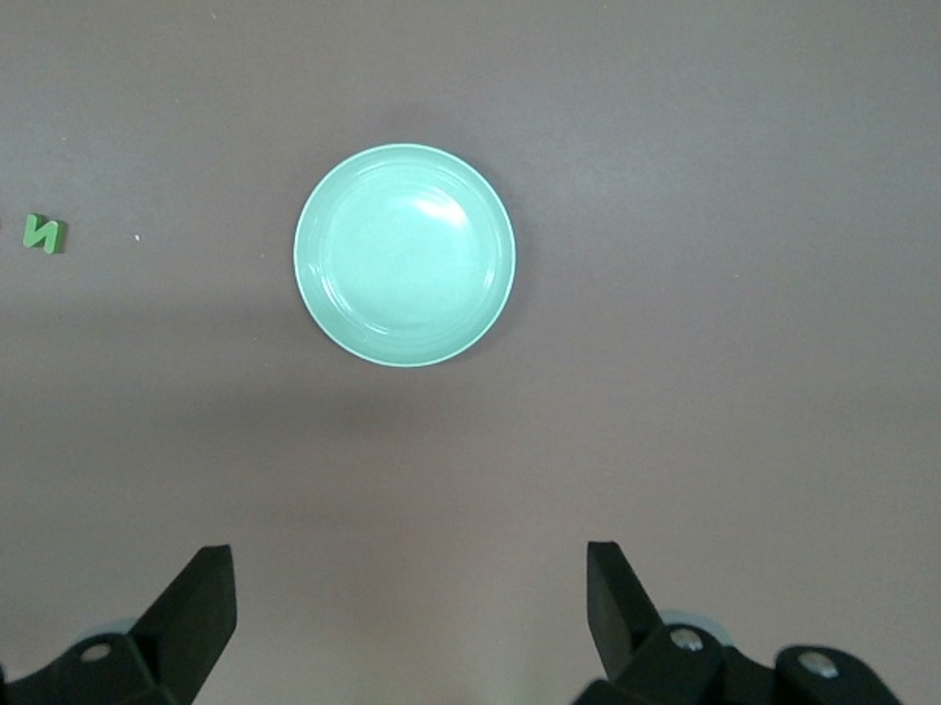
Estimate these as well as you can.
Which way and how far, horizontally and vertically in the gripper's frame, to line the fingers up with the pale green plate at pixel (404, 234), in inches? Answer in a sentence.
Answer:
To line the gripper up with the pale green plate at pixel (404, 234) in its own frame, it should move 1.1 inches left and 4.2 inches up.
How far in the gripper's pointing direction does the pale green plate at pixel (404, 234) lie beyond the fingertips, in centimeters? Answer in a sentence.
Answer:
Ignoring sideways offset, the pale green plate at pixel (404, 234) is ahead of the fingertips along the gripper's axis by 40.1 centimeters.
